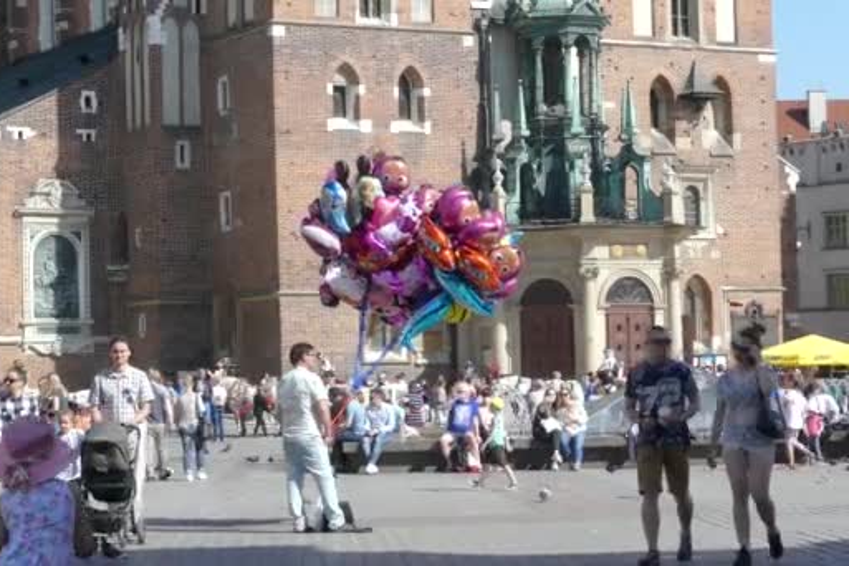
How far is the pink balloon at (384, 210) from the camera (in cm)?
2060.9
